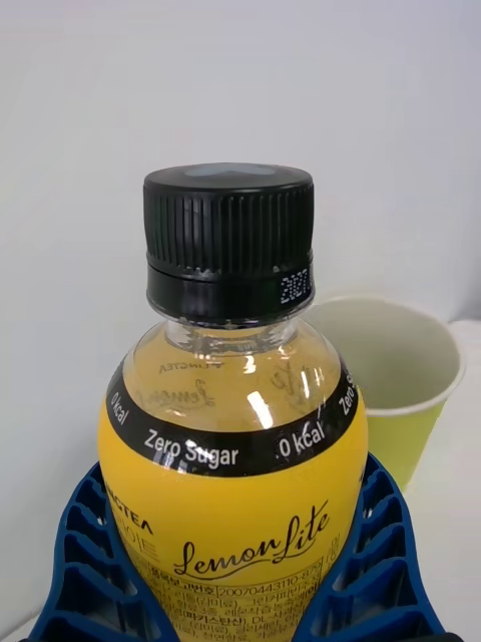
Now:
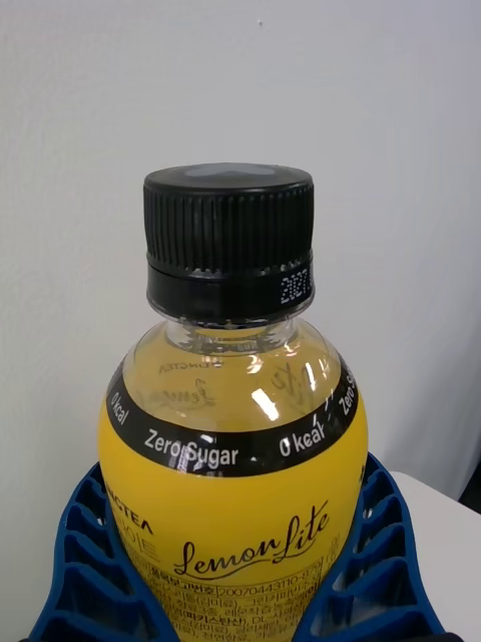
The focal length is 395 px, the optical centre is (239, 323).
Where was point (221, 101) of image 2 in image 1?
[378, 50]
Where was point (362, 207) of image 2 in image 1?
[453, 105]
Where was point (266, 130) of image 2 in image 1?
[398, 62]
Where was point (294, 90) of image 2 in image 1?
[416, 35]
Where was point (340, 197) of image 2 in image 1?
[438, 99]
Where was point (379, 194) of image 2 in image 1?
[466, 95]
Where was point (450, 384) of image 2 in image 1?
out of view
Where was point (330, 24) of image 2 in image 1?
out of view
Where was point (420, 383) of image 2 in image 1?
out of view
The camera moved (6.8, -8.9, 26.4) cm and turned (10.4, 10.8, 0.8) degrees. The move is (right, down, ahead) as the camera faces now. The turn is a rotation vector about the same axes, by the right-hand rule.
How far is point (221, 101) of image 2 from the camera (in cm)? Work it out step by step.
Match in image 1: (378, 50)
Lens distortion: small
Corrected for the turn = (378, 50) rotated by (-10.4, -10.8, -0.8) degrees = (287, 153)
Shift in x = 287 - 221 = 66 px
Pixels from centre = 287 - 239 = 48 px
Depth = (focal length * move right - pixels from centre * move ahead) / shift = (395 * 6.8 - 48 * 26.4) / 66 = (2686 - 1267.2) / 66 = 1418.8 / 66 = 21.5 cm
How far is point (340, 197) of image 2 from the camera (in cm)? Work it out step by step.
Match in image 1: (438, 99)
Lens distortion: small
Corrected for the turn = (438, 99) rotated by (-10.4, -10.8, -0.8) degrees = (338, 195)
Shift in x = 338 - 340 = -2 px, too small to triangulate
Depth by eye ≈ 30.5 cm
